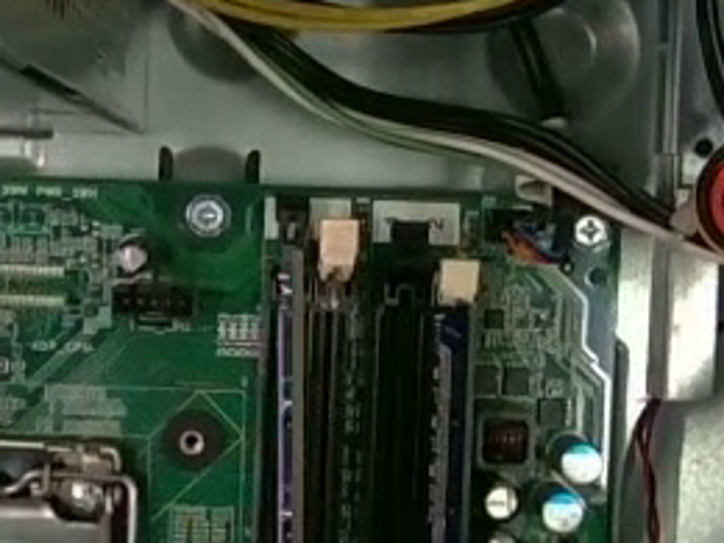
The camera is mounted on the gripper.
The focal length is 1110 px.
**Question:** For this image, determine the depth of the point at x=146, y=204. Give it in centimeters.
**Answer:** 20.6cm

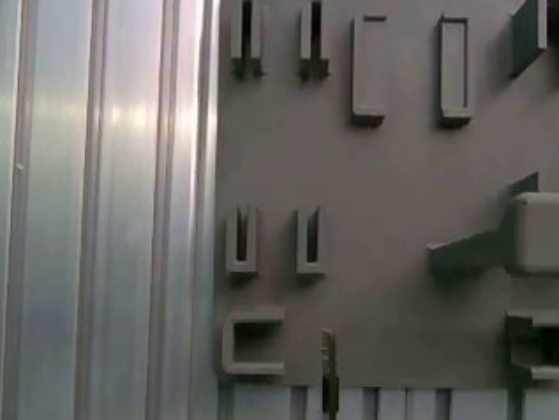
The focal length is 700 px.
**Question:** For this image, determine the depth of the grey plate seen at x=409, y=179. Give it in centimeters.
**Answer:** 38.1cm

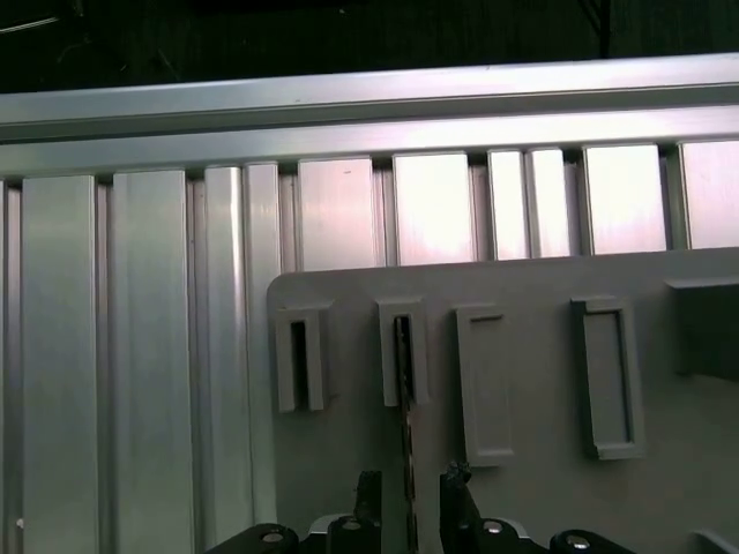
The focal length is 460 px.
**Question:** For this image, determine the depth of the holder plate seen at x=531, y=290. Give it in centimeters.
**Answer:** 17.9cm

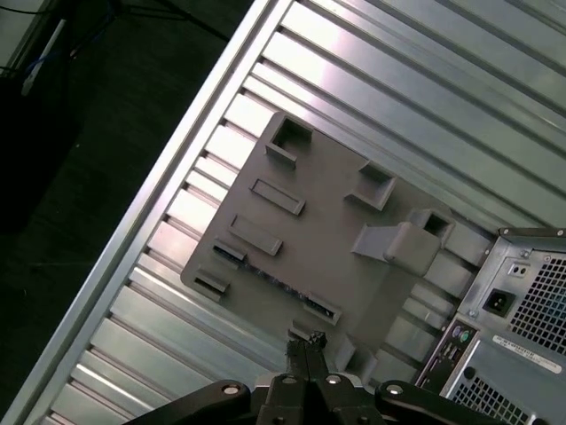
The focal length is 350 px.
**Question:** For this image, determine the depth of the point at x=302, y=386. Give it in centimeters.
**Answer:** 11.0cm

